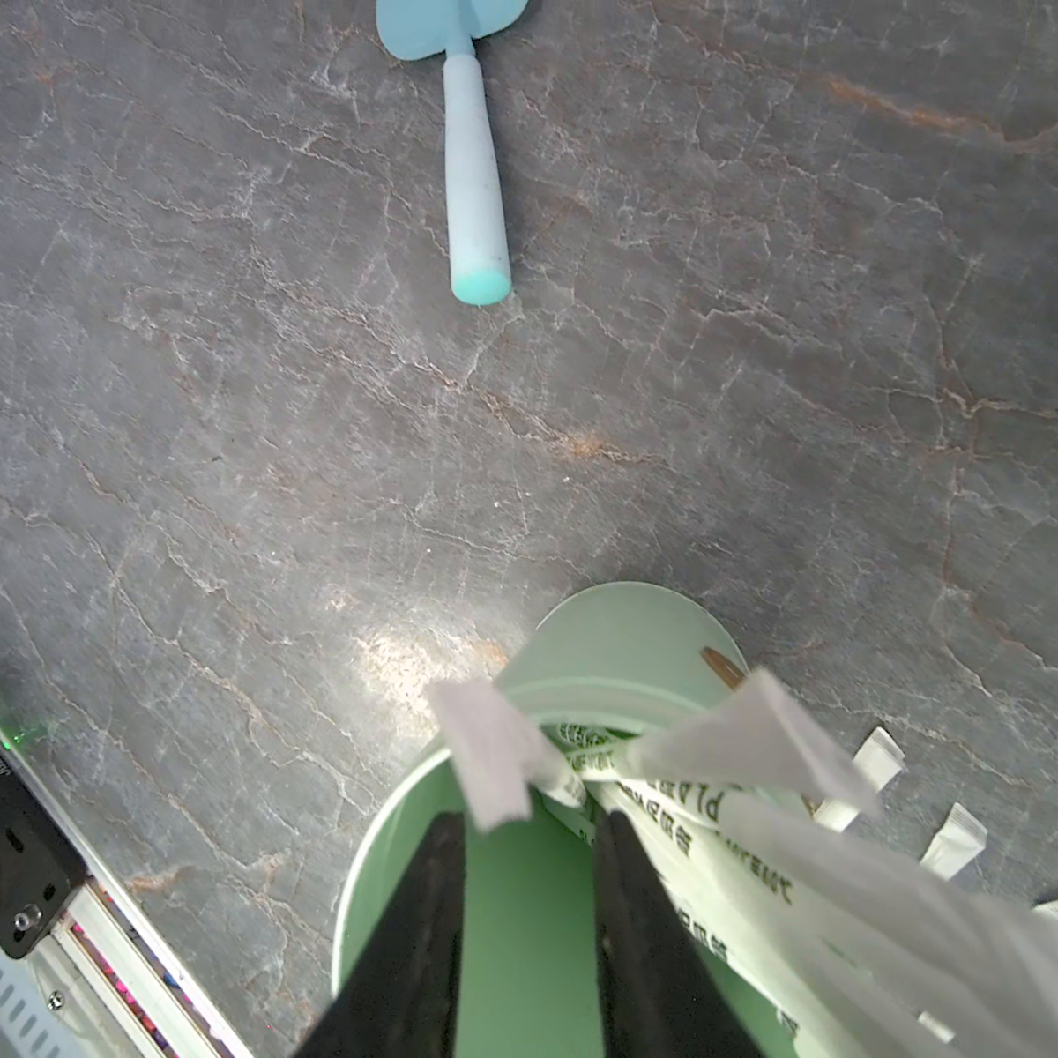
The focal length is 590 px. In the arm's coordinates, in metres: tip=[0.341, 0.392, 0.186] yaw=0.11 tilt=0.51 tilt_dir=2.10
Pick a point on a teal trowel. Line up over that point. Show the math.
Teal trowel: pixel (421, 38)
Where the gripper would land: (611, 637)
Gap right in the picture ≈ -0.087 m
Gap up in the picture ≈ 0.250 m
Picture right, in the arm's axes = (cos(yaw), sin(yaw)) = (cos(0.11), sin(0.11)) = (0.994, 0.110)
Picture up, in the arm's axes = (-sin(yaw), cos(yaw)) = (-0.110, 0.994)
Move = gap right × picture right + gap up × picture up = -0.087 × (0.994, 0.110) + 0.250 × (-0.110, 0.994) = (-0.114, 0.239) m
Target = tip + move = (0.341, 0.392) + (-0.114, 0.239) = (0.227, 0.631) m
Length of the move = √((-0.114)² + 0.239²) = 0.265 m
Lined up before the move (within 0.02 m)? 0.265 ≥ 0.02, so no
